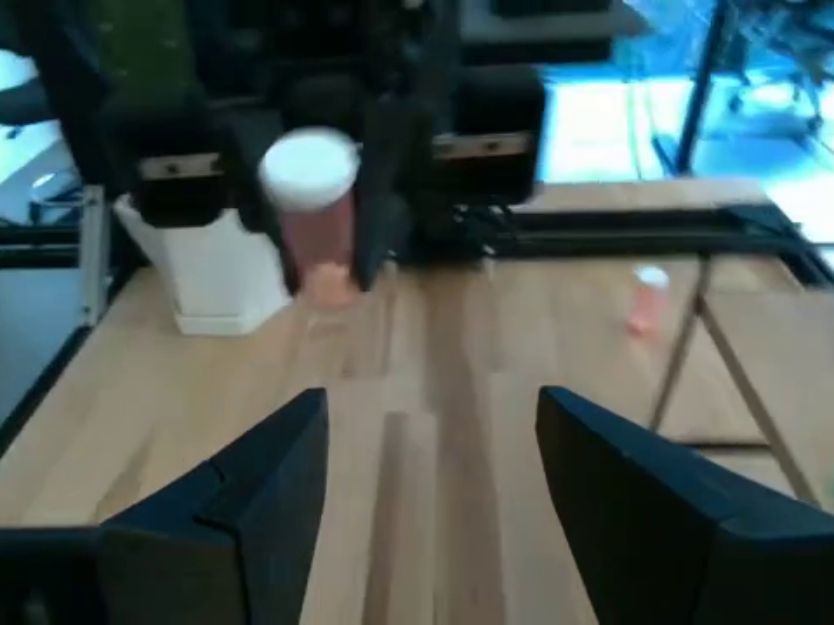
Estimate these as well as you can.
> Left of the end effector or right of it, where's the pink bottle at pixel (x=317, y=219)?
For the pink bottle at pixel (x=317, y=219), it's left.
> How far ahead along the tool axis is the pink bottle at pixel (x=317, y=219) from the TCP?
The pink bottle at pixel (x=317, y=219): 74 mm.
